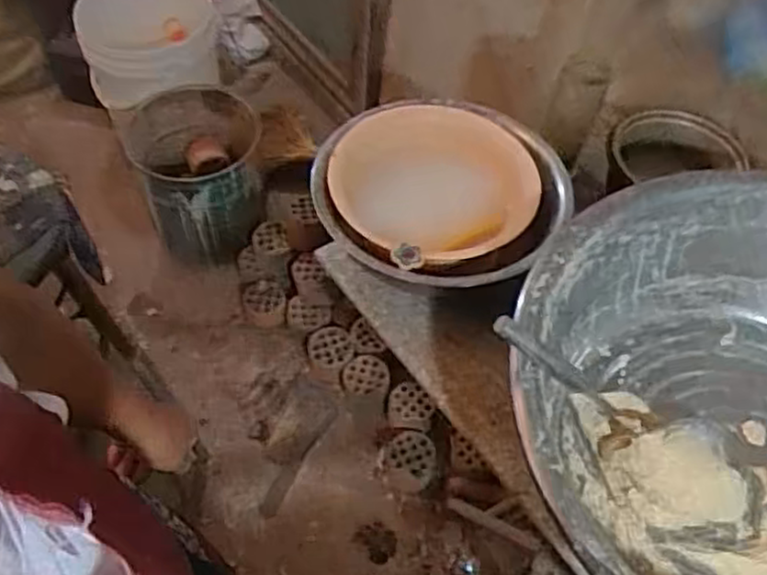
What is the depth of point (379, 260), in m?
0.930
